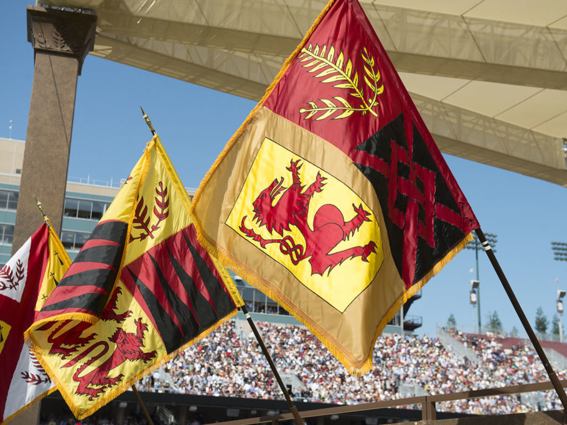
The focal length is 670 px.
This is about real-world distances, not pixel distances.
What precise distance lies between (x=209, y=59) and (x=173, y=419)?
2057 cm

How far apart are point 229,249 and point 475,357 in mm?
32307

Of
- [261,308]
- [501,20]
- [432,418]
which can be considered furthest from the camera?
[261,308]

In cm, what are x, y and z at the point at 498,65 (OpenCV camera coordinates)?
(280, -192, 875)

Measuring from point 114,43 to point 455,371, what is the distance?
25543mm

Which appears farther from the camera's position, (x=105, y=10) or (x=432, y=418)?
(x=105, y=10)

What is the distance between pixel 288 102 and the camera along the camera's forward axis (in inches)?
149

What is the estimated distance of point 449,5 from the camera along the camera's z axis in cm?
862

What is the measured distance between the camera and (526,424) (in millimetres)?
3434

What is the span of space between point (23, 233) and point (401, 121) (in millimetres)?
4811

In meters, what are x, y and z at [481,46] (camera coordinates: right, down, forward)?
(2.59, -2.17, 8.81)

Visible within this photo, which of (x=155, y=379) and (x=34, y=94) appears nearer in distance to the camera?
(x=34, y=94)

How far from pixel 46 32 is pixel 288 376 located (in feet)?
71.9

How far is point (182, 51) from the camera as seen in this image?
9596 millimetres

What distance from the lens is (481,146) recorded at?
445 inches

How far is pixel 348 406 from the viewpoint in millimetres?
5599

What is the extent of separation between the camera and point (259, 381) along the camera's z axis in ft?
84.7

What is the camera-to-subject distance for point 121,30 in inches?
313

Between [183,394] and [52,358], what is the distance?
60.6 ft

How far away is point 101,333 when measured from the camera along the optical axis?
547 cm

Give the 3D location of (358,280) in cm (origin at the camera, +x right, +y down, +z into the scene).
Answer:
(36, 33, 323)

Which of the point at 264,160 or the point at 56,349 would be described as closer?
the point at 264,160

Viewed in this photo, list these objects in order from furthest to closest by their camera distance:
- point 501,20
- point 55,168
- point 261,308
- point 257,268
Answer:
point 261,308, point 501,20, point 55,168, point 257,268
